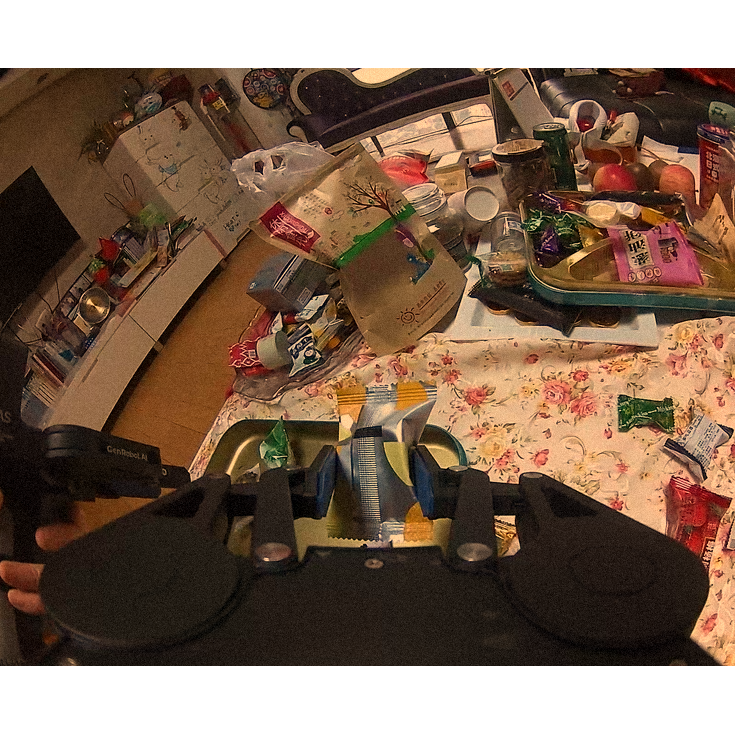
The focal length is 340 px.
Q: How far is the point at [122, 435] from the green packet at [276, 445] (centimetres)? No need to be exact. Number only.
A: 148
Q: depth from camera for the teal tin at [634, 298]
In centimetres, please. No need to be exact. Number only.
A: 26
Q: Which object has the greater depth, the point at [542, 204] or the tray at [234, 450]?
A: tray at [234, 450]
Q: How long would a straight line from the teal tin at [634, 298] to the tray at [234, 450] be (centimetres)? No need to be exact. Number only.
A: 49
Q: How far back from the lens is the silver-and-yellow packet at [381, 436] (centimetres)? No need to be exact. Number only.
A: 13
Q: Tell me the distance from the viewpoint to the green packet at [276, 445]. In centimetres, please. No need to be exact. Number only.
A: 36
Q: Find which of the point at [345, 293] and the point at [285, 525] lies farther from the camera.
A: point at [345, 293]
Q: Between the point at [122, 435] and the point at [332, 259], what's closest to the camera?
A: point at [332, 259]
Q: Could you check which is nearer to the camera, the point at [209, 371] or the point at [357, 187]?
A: point at [357, 187]
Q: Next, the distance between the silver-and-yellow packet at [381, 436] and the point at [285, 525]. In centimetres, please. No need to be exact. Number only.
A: 7
